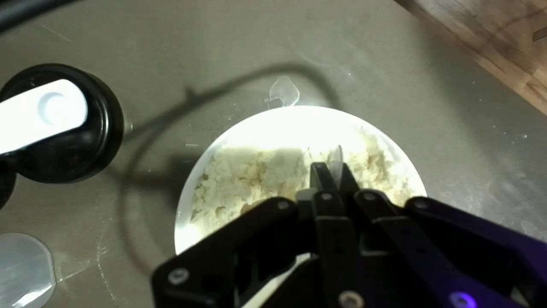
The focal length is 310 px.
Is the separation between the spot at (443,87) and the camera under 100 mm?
No
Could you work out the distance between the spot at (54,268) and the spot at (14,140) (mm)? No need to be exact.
118
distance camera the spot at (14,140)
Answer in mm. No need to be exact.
218
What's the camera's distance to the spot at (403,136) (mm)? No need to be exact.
268
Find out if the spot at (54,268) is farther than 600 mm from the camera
No
